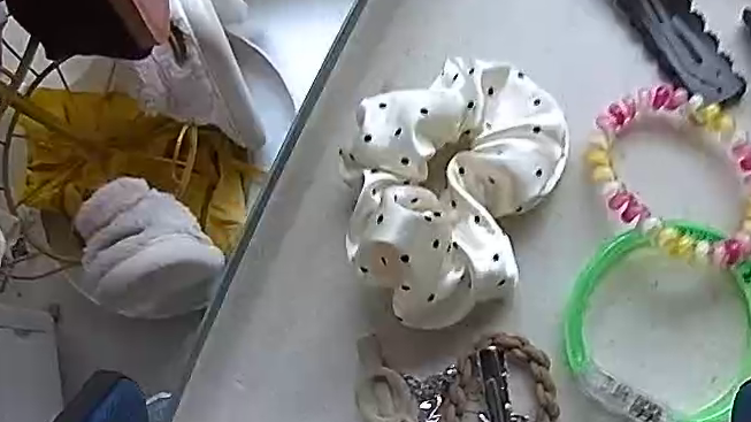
Operator: Looking at the white dotted scrunchie, how wide is it? Use centimeters. Format: JSON
Robot: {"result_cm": 6.1}
